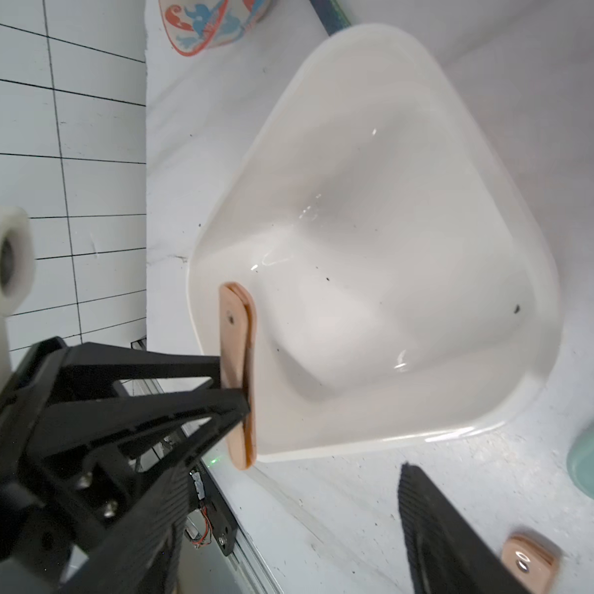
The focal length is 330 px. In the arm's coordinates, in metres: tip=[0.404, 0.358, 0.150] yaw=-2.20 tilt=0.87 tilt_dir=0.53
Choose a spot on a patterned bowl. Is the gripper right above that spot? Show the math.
Patterned bowl: at (186, 25)
Going straight down, the gripper lands at: (469, 370)
Error right in the image ≈ -0.216 m
Error up in the image ≈ 0.227 m
Image right, in the arm's axes = (cos(yaw), sin(yaw)) = (cos(-2.20), sin(-2.20)) = (-0.589, -0.808)
Image up, in the arm's axes = (-sin(yaw), cos(yaw)) = (0.808, -0.589)
Move = error right * image right + error up * image up = -0.216 * (-0.589, -0.808) + 0.227 * (0.808, -0.589) = (0.311, 0.041) m
Target = tip + move = (0.404, 0.358) + (0.311, 0.041) = (0.715, 0.399) m
Length of the move = sqrt(0.311^2 + 0.041^2) = 0.314 m
Lined up (within 0.02 m)? 0.314 >= 0.02, so no
